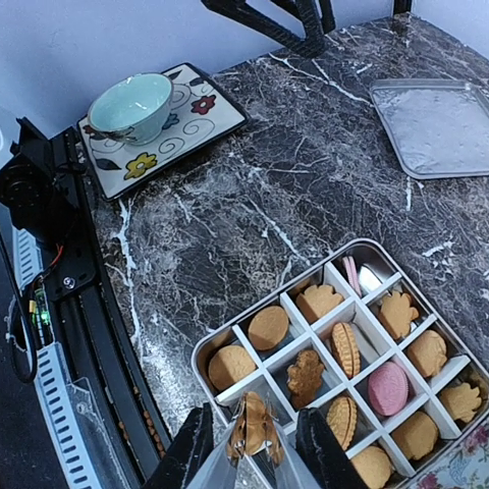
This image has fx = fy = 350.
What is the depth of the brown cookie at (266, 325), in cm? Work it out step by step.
True span ≈ 3.0 cm
Opposite edges: (258, 312), (278, 342)
Span in pixels = √((278 − 258)² + (342 − 312)²) = 36 px
Depth = focal length × true span / span in pixels = 350 × 3.0 / 36 = 29.2 cm
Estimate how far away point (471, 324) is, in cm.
28.5
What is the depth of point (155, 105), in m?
0.42
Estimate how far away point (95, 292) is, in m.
0.36
